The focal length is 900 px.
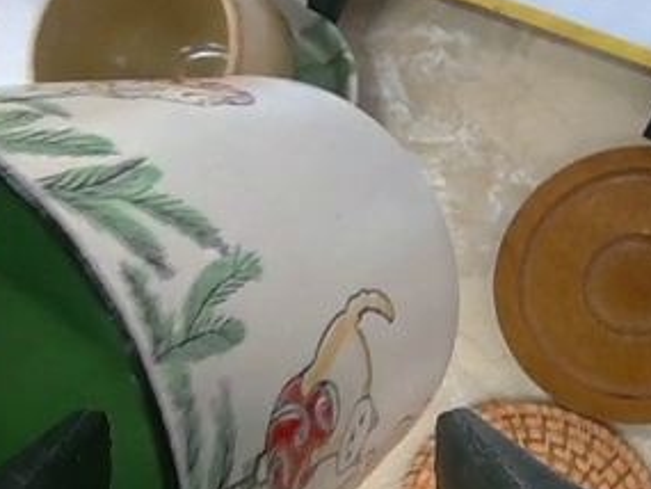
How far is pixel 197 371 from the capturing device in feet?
0.379

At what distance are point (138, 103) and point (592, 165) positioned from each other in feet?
0.845

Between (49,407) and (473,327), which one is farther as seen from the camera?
(473,327)

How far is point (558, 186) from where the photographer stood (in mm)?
368

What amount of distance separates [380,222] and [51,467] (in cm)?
8.2

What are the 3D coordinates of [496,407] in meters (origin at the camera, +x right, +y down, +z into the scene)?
(0.070, 0.068, 0.370)

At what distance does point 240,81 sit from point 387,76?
224 millimetres

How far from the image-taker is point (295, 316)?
137mm

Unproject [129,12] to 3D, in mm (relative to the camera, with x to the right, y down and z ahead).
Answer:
(-80, -93, 369)

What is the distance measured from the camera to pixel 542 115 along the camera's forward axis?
1.257ft

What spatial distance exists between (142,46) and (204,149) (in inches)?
10.37

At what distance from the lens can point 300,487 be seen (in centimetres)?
14.1

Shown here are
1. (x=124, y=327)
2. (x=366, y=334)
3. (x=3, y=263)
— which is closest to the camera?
(x=124, y=327)

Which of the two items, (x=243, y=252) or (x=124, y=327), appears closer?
(x=124, y=327)

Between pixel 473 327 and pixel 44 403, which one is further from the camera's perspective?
pixel 473 327

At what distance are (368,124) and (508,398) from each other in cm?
21.1

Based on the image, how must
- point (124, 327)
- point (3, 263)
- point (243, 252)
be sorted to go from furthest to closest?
point (3, 263), point (243, 252), point (124, 327)

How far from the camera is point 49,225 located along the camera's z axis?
0.110 m

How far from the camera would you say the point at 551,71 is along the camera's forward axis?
38.4 cm

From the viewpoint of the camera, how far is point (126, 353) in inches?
4.27

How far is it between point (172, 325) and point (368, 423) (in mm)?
59

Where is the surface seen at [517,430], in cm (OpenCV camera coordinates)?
(7.9, 7.7, 36.7)

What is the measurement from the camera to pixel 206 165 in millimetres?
139
